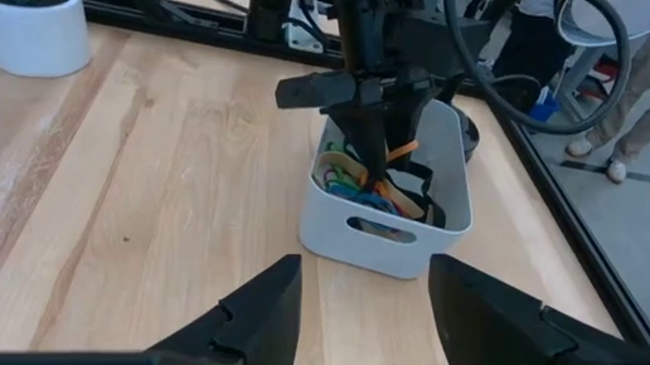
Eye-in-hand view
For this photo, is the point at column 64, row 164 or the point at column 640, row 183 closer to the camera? Should be the point at column 64, row 164.
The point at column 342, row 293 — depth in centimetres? Depth: 34.1 centimeters.
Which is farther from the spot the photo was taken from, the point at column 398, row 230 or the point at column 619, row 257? The point at column 619, row 257 is the more distant one.
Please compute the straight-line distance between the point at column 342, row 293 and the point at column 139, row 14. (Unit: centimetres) About 45.7 centimeters apart.
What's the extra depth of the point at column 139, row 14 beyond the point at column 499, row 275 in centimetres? My estimate is 14.1 centimeters.
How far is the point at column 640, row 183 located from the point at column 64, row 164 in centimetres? About 289.9 centimeters.
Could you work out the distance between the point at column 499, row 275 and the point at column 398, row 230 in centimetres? My estimate is 14.2 centimeters.
